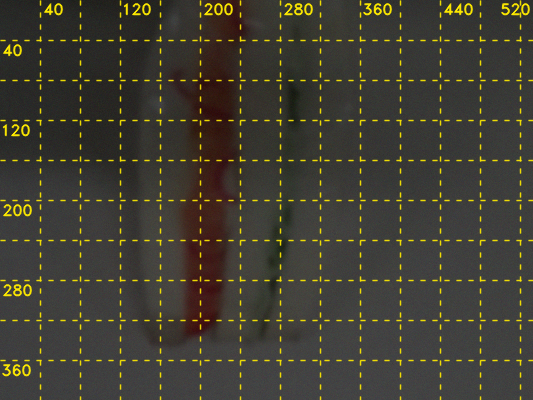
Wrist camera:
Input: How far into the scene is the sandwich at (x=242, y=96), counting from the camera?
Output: 6 inches
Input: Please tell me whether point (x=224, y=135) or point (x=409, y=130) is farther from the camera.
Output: point (x=409, y=130)
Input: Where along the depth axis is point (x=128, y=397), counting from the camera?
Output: 8 inches
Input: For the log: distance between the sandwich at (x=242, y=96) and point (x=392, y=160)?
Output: 4 inches
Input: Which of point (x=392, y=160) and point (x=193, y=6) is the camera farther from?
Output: point (x=392, y=160)
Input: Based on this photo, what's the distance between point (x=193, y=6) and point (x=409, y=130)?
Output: 4 inches
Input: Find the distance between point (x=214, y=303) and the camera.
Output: 7 inches
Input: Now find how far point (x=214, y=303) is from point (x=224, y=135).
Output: 2 inches
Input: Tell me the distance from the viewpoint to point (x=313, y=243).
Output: 7 inches
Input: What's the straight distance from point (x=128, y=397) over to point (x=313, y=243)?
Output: 3 inches
